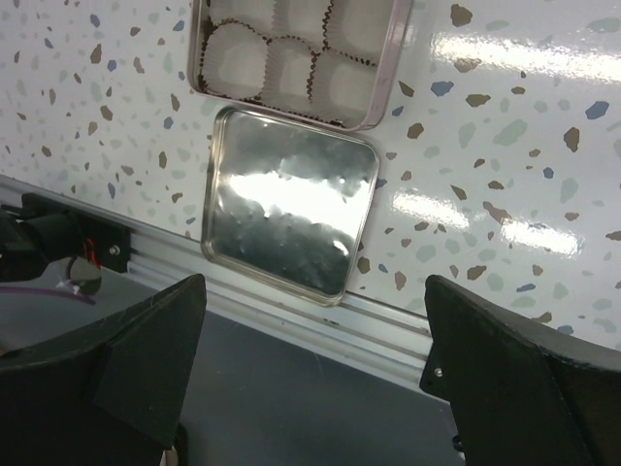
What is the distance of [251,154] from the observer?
1.366 ft

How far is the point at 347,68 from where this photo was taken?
350mm

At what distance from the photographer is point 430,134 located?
0.35 metres

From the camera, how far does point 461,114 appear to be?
0.33 metres

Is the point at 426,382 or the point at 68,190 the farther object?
the point at 68,190

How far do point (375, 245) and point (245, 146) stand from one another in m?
0.18

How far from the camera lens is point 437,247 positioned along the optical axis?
37.4cm

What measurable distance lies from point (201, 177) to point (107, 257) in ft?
0.66

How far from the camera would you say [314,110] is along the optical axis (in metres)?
0.34

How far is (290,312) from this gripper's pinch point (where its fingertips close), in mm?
314

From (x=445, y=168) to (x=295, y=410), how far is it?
0.35 m

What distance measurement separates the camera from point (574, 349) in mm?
75

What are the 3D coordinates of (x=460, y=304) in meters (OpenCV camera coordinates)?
(0.042, 0.019, 0.113)

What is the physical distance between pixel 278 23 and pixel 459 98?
0.17m

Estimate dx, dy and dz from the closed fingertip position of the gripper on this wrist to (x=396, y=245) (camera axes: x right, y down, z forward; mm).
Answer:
(81, -12, 239)

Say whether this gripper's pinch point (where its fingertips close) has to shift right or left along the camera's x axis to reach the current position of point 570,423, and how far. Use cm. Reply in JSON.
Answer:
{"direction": "right", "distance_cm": 4.4}

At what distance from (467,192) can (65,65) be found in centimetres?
50.6

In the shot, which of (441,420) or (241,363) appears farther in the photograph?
(241,363)

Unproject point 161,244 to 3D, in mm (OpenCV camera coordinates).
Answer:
(-206, 7, 500)

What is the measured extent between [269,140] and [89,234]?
0.31 m

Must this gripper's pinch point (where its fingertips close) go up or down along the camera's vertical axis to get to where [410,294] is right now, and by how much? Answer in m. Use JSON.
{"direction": "down", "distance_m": 0.040}

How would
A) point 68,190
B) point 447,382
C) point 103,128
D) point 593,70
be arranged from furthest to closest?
point 68,190
point 103,128
point 593,70
point 447,382

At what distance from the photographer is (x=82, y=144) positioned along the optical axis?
0.50m

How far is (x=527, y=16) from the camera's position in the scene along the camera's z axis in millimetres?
297

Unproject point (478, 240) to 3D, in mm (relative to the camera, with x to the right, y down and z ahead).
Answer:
(151, 1, 358)

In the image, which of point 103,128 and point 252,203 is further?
point 103,128

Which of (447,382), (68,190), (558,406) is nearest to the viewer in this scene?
(558,406)
